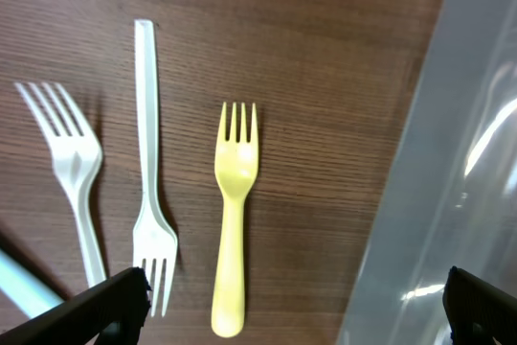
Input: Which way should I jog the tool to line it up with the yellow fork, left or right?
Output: Left
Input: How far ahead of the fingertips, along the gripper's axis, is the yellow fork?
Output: 3.8 in
